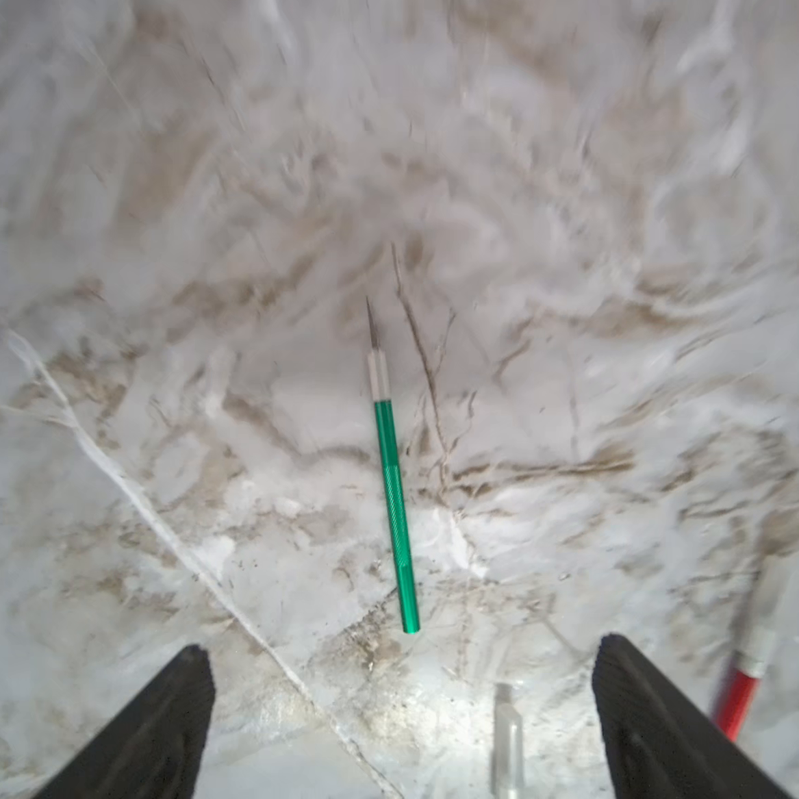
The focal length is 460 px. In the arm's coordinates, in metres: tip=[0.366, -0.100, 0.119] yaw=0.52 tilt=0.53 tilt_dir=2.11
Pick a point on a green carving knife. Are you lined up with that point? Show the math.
Green carving knife: pixel (396, 489)
Where the gripper would land: (398, 545)
Gap right in the picture ≈ -0.001 m
Gap up in the picture ≈ 0.022 m
Picture right, in the arm's axes = (cos(yaw), sin(yaw)) = (cos(0.52), sin(0.52)) = (0.868, 0.497)
Picture up, in the arm's axes = (-sin(yaw), cos(yaw)) = (-0.497, 0.868)
Move = gap right * picture right + gap up * picture up = -0.001 * (0.868, 0.497) + 0.022 * (-0.497, 0.868) = (-0.012, 0.019) m
Target = tip + move = (0.366, -0.100) + (-0.012, 0.019) = (0.354, -0.081) m
Distance to move = sqrt((-0.012)^2 + 0.019^2) = 0.022 m
Lined up (within 0.02 m)? 0.022 >= 0.02, so no
